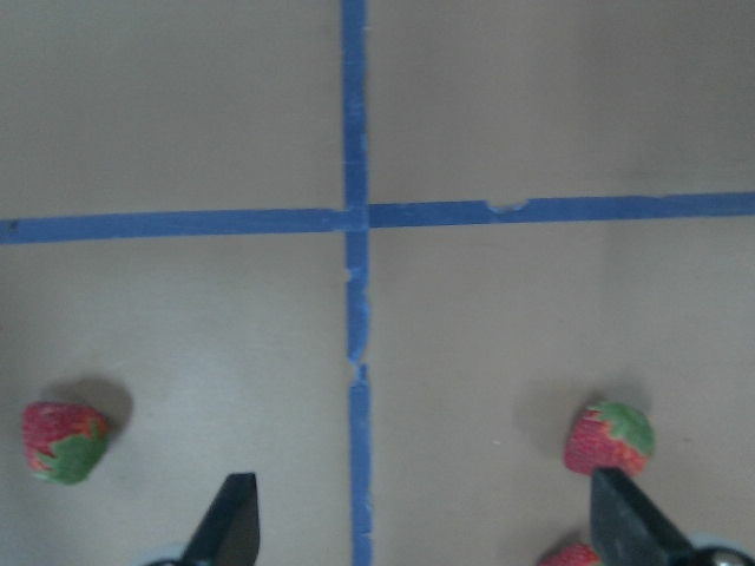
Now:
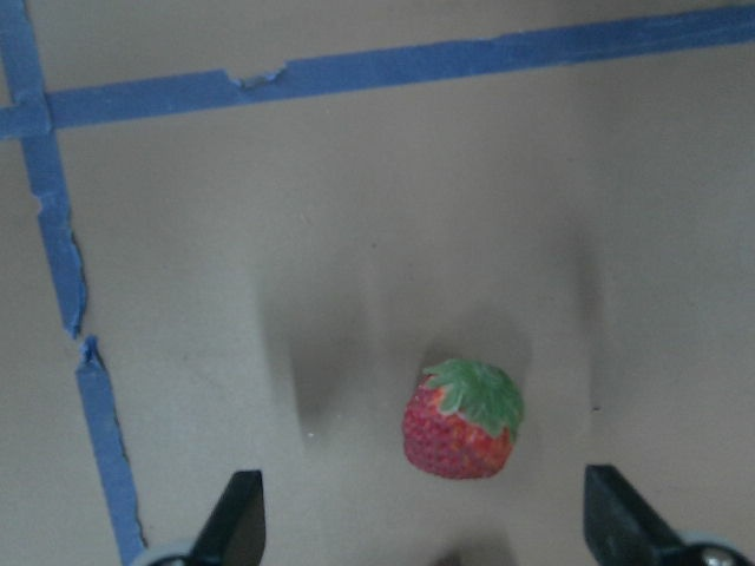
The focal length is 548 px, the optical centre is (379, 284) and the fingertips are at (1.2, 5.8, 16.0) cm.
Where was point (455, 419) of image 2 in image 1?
[618, 443]
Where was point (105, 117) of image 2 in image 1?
[404, 223]
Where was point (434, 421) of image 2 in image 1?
[603, 443]
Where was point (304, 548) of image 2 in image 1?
[475, 520]
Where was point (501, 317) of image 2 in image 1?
[638, 375]
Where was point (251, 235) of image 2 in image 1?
[484, 306]
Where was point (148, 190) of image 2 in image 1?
[422, 272]
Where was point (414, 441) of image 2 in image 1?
[585, 455]
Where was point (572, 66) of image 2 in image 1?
[708, 219]
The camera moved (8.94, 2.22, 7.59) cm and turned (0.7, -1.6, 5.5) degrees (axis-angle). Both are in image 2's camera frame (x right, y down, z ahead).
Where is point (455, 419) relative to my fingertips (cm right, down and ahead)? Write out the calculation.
Match in image 1: (618, 443)
Lens distortion: small
With the camera's turn undone = (618, 443) rotated by (-0.7, 1.6, -5.5) degrees = (652, 428)
Parallax in x = 652 - 455 = 197 px
Pixels from centre = 652 - 379 = 273 px
Depth = (focal length * move right - pixels from centre * move ahead) / parallax = (548 * 8.94 - 273 * 7.59) / 197 = (4899.12 - 2072.07) / 197 = 2827.05 / 197 = 14.4 cm
Right of the camera = (x - centre x) * depth / focal length = (455 - 379) * 14.4 / 548 = 2.0 cm
Down from the camera = (y - centre y) * depth / focal length = (419 - 284) * 14.4 / 548 = 3.5 cm
Offset = (right, down, depth) - fingertips = (2.0, 3.5, 14.4) - (1.2, 5.8, 16.0) = (0.8, -2.3, -1.6) cm
Between the fingers? no
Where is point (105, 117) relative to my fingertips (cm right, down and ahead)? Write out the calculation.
Match in image 1: (404, 223)
Lens distortion: small
With the camera's turn undone = (404, 223) rotated by (-0.7, 1.6, -5.5) degrees = (414, 227)
Parallax in x = 414 - 105 = 309 px
Pixels from centre = 414 - 379 = 35 px
Depth = (focal length * move right - pixels from centre * move ahead) / parallax = (548 * 8.94 - 35 * 7.59) / 309 = (4899.12 - 265.65) / 309 = 4633.47 / 309 = 15.0 cm
Right of the camera = (x - centre x) * depth / focal length = (105 - 379) * 15.0 / 548 = -7.5 cm
Down from the camera = (y - centre y) * depth / focal length = (117 - 284) * 15.0 / 548 = -4.6 cm
Offset = (right, down, depth) - fingertips = (-7.5, -4.6, 15.0) - (1.2, 5.8, 16.0) = (-8.7, -10.4, -1.0) cm
Between the fingers? no
